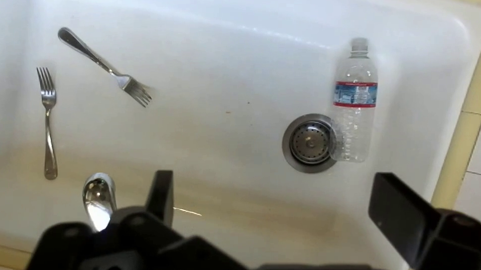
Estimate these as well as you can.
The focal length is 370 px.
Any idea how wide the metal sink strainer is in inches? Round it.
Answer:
4 inches.
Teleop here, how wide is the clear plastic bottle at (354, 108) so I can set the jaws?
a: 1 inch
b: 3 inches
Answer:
b
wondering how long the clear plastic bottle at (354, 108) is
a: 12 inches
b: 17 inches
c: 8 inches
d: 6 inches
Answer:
c
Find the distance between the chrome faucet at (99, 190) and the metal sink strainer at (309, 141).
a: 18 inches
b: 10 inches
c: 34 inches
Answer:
a
